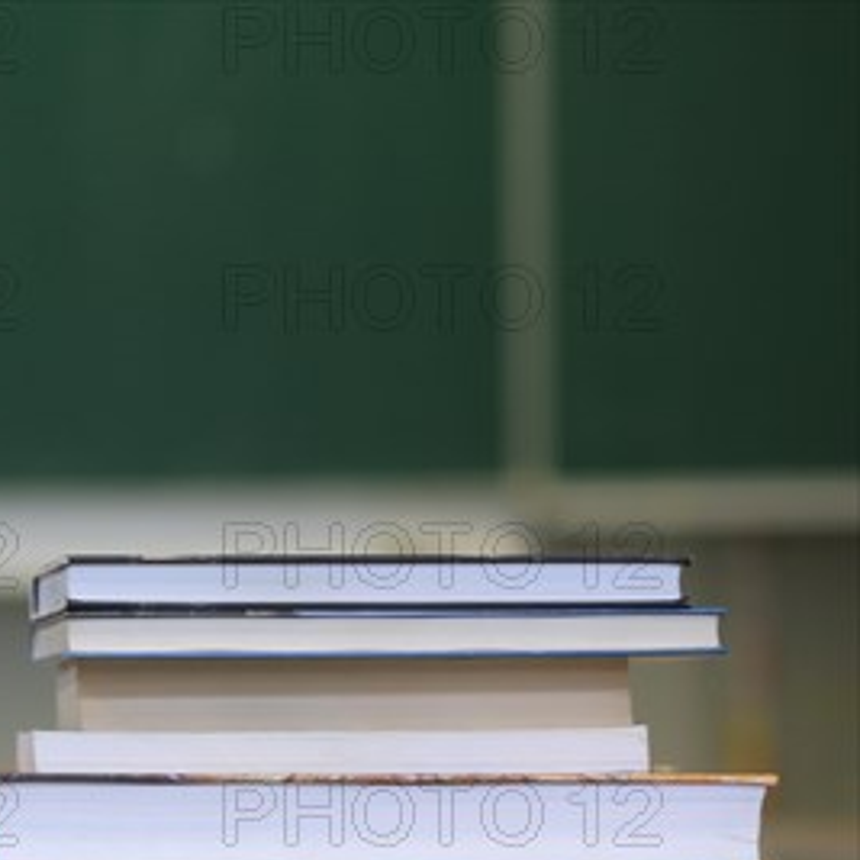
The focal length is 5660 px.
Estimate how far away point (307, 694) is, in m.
2.086
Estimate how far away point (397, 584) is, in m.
2.080
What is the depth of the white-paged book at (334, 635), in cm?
208.0
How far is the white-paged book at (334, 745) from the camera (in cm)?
206.9
